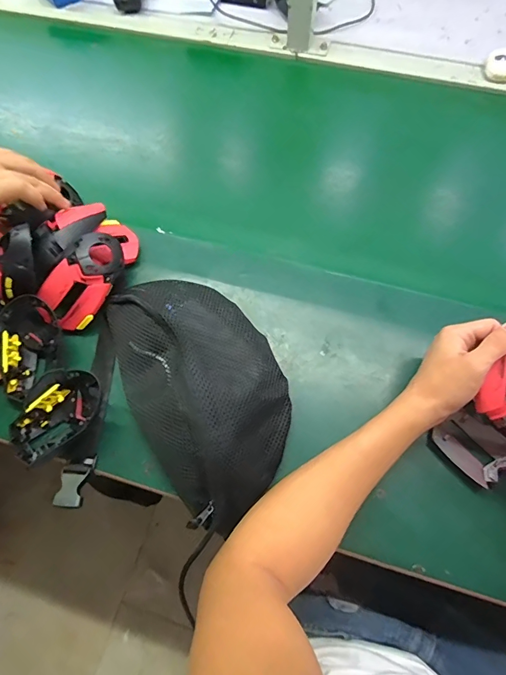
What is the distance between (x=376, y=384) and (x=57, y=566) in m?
0.88

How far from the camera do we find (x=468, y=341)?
1.253 feet

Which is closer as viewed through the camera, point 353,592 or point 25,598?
point 353,592

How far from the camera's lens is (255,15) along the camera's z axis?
710 mm

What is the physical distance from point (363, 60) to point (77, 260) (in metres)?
0.57

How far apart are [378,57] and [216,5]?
0.30 metres

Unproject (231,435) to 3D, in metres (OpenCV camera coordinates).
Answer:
(-0.020, 0.093, 0.384)

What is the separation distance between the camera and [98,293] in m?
0.46

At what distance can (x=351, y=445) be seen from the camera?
37.0 cm

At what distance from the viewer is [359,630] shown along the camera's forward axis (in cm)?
45.4

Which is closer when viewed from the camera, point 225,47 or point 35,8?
point 225,47

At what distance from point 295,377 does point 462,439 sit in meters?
0.18

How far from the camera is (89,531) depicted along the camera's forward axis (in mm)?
932

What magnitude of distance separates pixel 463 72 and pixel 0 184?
676 mm

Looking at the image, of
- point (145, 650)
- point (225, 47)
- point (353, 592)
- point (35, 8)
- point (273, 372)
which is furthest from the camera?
point (145, 650)

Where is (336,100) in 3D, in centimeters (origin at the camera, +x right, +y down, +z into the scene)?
(14.0, -39.6, 67.9)

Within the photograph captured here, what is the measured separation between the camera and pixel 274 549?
33.8cm

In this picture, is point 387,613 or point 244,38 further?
point 244,38

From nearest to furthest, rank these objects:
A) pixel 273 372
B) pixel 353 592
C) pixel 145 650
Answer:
pixel 273 372 < pixel 353 592 < pixel 145 650

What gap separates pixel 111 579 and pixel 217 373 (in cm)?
78.9

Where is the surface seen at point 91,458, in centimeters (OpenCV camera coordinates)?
(-17.3, 13.0, 43.5)

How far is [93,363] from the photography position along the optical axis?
473 millimetres

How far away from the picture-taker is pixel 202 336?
1.406ft
